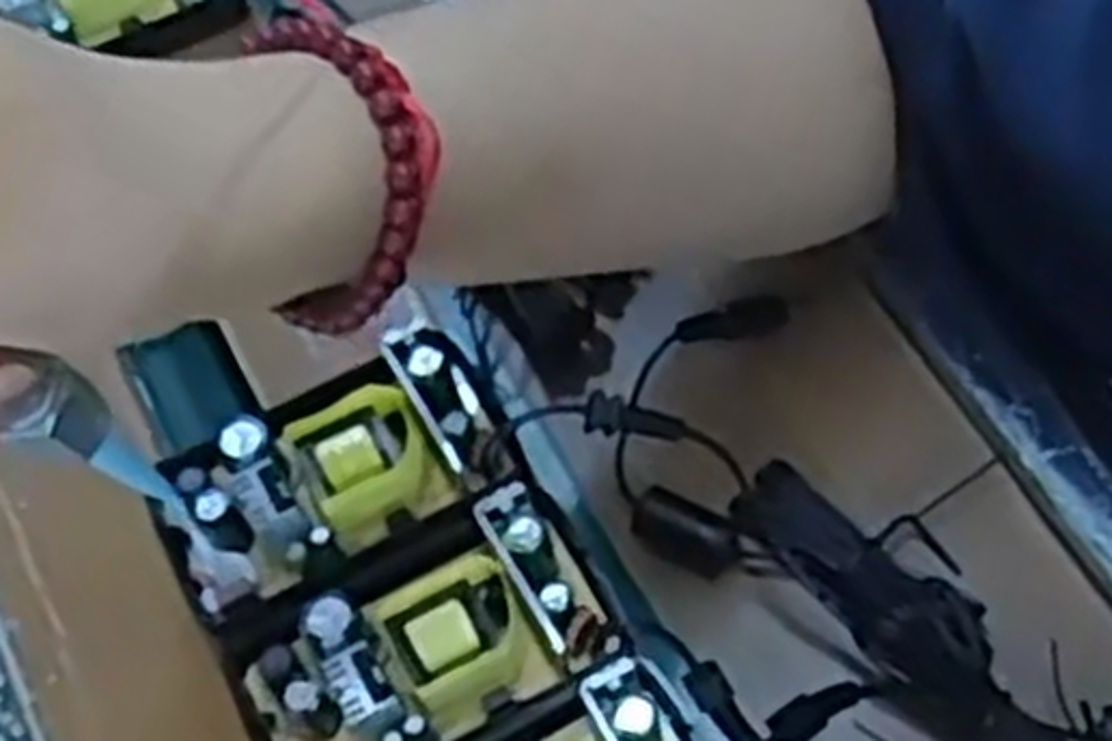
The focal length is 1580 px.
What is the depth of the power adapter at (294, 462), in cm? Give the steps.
Endpoints: (203, 533), (419, 412)
Physical span ≈ 5.7 cm
Span in the image = √((419 - 203)² + (533 - 412)²) = 248 px
Distance = focal length × physical span / span in the image = 1580 × 5.7 / 248 = 36.3 cm
